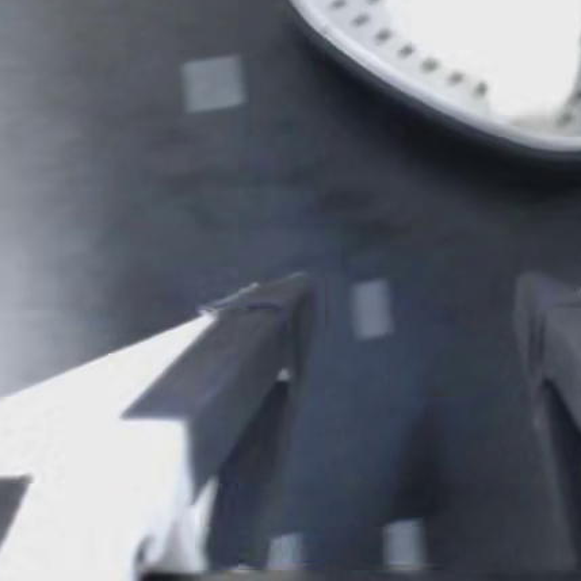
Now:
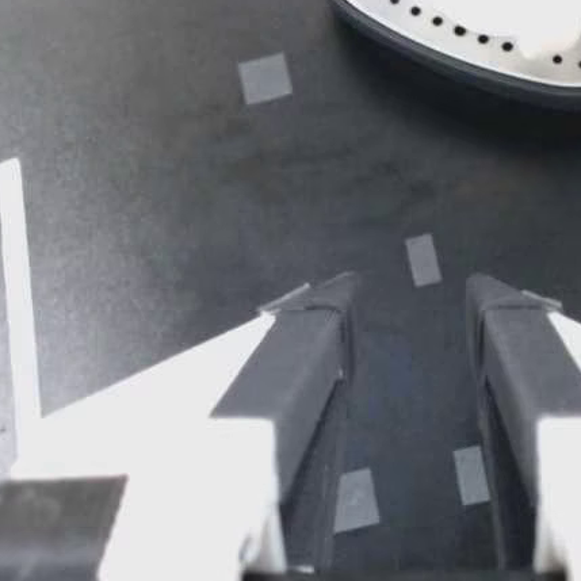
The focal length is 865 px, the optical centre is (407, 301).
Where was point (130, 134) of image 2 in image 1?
[57, 134]
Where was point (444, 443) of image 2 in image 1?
[376, 517]
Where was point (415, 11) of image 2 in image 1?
[382, 36]
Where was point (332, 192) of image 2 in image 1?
[278, 224]
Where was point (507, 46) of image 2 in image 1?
[481, 88]
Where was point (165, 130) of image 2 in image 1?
[97, 133]
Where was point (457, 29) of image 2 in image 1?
[427, 62]
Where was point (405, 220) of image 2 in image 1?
[356, 263]
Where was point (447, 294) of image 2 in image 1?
[394, 352]
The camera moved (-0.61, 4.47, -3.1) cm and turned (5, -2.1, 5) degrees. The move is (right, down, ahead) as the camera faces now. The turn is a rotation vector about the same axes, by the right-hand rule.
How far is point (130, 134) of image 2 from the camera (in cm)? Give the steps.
In image 1: (57, 134)
Lens distortion: small
Without the rotation = (57, 134) rotated by (-5, 2.1, -5) degrees = (87, 242)
Disparity in y = 242 − 134 = 108 px
Pixels from centre = 242 − 301 = -59 px
Depth = (focal length × move down − pixels from centre × move ahead) / disparity = (865 × 4.47 − (-59) × (-3.1)) / 108 = (3866.55 − 182.9) / 108 = 3683.65 / 108 = 34.1 cm
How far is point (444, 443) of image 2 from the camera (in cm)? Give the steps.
In image 1: (376, 517)
Lens distortion: small
Without the rotation = (376, 517) rotated by (-5, 2.1, -5) degrees = (430, 600)
Disparity in y = 600 − 443 = 157 px
Pixels from centre = 600 − 301 = 299 px
Depth = (focal length × move down − pixels from centre × move ahead) / disparity = (865 × 4.47 − 299 × (-3.1)) / 157 = (3866.55 − (-926.9)) / 157 = 4793.45 / 157 = 30.5 cm
